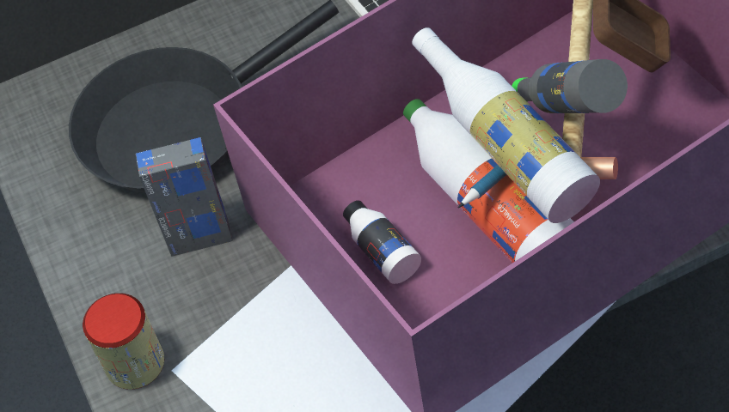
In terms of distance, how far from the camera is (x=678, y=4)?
189.9cm

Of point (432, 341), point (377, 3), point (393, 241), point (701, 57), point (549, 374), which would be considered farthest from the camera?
point (549, 374)

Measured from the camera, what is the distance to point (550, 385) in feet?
8.94

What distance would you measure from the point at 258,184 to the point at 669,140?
54.1cm

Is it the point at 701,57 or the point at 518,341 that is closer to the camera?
the point at 518,341

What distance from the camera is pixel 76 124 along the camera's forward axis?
197.5cm

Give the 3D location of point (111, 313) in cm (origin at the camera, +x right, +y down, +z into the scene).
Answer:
(-29.5, 12.6, 170.7)

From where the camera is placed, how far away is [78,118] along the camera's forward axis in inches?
78.01

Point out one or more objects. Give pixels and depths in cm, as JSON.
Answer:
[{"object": "tray", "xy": [633, 32], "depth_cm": 181.7}, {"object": "can", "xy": [124, 341], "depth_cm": 168.5}]

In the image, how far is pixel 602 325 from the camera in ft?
9.14

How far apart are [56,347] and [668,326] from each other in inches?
46.79

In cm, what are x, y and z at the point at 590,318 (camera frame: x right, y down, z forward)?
(27.0, 13.4, 175.8)

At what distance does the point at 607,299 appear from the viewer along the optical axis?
175.0 centimetres

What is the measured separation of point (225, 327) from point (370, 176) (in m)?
0.28

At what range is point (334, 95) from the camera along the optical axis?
1845mm

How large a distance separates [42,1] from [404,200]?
57.5cm

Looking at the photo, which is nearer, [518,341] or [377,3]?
[518,341]

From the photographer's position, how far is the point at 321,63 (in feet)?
5.86
